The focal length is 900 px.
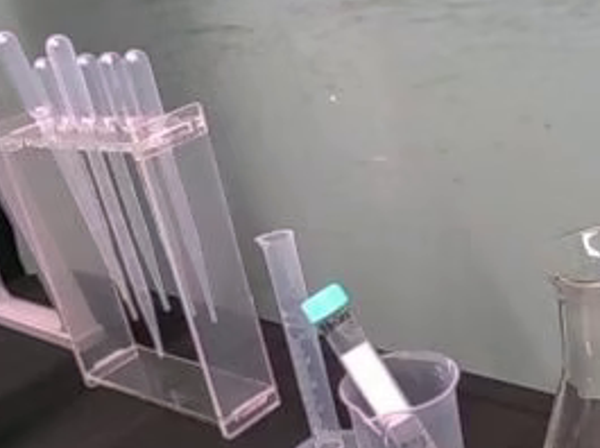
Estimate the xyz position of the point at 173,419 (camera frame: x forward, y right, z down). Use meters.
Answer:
(0.556, -0.081, 0.124)

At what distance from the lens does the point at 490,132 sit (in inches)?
31.50

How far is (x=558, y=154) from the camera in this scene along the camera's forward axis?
0.756 metres

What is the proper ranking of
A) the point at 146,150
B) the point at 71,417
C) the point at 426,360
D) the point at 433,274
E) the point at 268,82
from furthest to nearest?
the point at 268,82 → the point at 433,274 → the point at 71,417 → the point at 146,150 → the point at 426,360

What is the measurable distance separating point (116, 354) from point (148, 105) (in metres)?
0.223

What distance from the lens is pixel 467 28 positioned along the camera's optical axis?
77.7cm

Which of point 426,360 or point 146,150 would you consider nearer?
point 426,360

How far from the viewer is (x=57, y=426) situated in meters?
0.584

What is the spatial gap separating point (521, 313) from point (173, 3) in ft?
1.745

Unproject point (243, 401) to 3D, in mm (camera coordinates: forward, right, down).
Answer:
(531, -34, 108)

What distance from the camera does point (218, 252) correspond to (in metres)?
0.513

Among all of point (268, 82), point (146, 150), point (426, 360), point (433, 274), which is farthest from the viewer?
point (268, 82)

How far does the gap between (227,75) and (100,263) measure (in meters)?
0.460

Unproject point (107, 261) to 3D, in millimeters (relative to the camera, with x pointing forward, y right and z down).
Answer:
(626, -134, 27)

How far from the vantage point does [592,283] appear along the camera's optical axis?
0.925 feet

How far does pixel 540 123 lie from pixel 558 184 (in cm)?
5.4

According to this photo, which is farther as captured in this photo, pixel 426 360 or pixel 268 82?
pixel 268 82

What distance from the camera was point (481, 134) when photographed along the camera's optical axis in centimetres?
80.6

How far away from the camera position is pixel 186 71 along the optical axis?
1.092m

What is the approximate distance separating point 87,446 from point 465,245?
0.452 m

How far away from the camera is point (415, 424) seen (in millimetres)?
398

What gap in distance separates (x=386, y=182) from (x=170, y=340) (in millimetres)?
342
